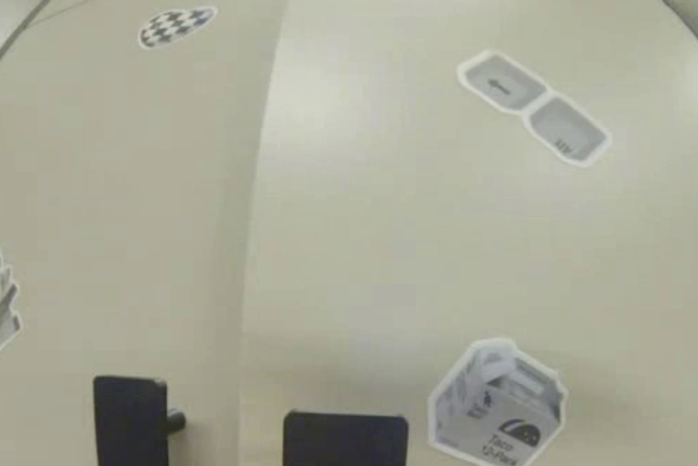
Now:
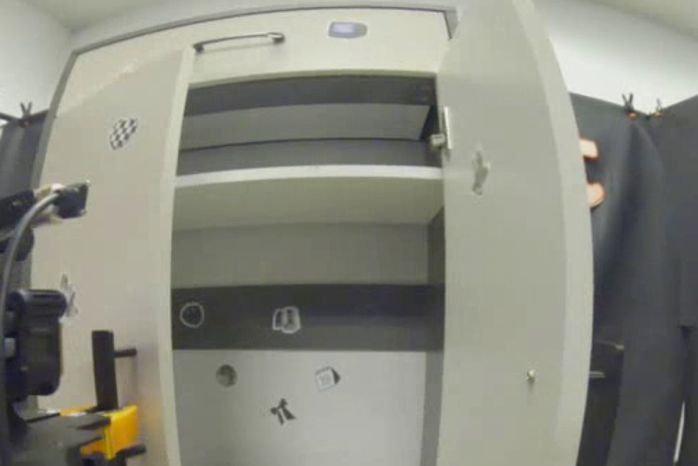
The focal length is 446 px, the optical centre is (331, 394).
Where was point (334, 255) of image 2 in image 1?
hidden
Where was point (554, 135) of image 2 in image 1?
moved
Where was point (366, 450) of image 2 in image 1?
out of view
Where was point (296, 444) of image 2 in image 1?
out of view
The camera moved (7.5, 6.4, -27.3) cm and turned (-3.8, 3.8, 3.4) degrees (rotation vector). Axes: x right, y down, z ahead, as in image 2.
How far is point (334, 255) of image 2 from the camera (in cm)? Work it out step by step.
Same point in image 1: hidden, so can't triangulate
Estimated depth ≈ 71.5 cm
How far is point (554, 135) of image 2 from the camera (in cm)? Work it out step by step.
Same point in image 1: it moved, so can't triangulate
Estimated depth ≈ 14.5 cm
